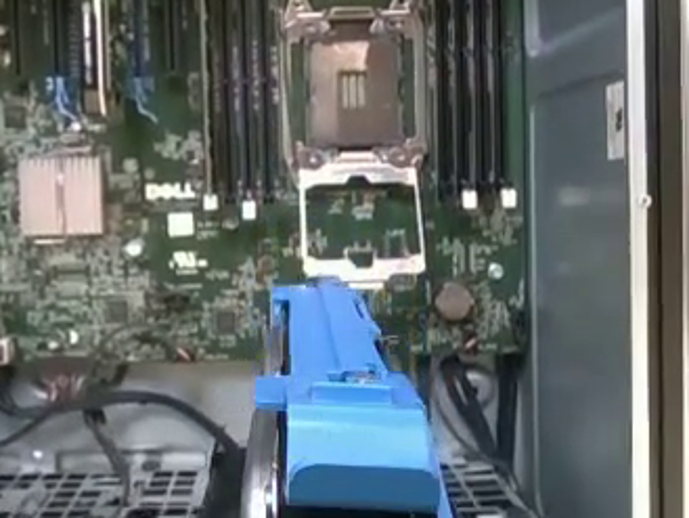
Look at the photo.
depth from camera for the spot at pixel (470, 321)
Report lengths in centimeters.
46.7 cm
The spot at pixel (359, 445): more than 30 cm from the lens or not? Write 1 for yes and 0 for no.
0
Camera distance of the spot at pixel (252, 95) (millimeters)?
438 mm
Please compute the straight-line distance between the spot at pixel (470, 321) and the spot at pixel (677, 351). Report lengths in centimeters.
15.8 cm
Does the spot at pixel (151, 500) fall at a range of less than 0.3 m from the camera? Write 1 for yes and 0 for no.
0
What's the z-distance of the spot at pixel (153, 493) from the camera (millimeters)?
427 mm
